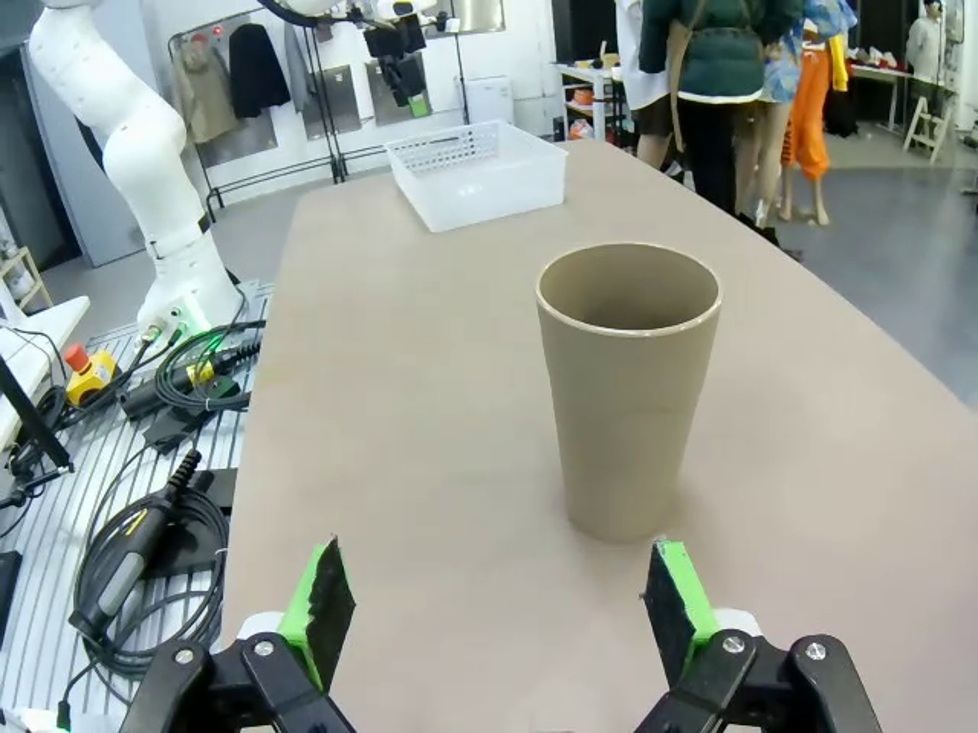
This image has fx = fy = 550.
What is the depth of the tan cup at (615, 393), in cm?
26.2
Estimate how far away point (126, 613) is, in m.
0.454
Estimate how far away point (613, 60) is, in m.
2.666
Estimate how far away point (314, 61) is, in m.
3.302
